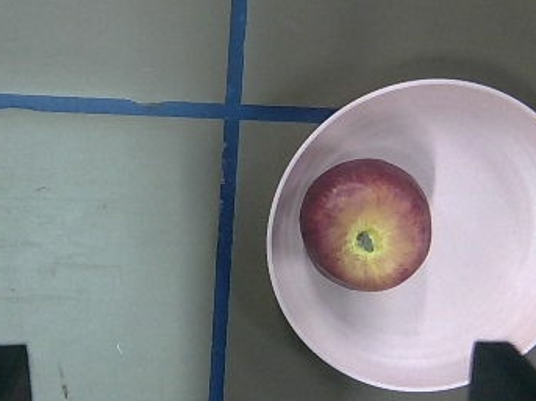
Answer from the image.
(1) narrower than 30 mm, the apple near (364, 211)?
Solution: no
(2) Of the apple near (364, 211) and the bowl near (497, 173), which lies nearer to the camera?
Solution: the apple
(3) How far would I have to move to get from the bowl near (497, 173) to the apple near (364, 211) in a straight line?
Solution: 118 mm
